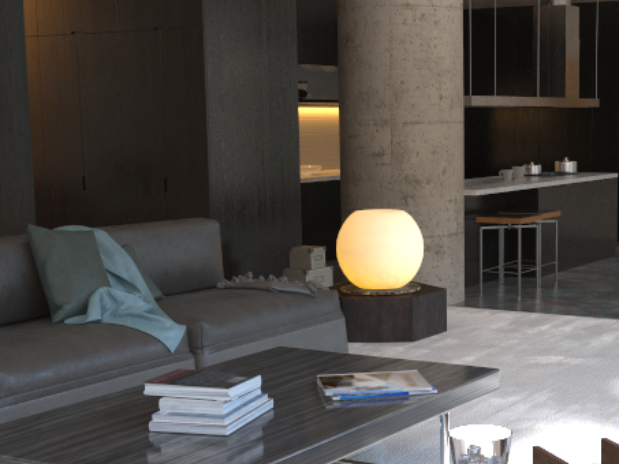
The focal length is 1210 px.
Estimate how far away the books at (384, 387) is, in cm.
371.5
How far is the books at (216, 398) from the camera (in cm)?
334.9
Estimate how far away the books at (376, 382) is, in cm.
371.6
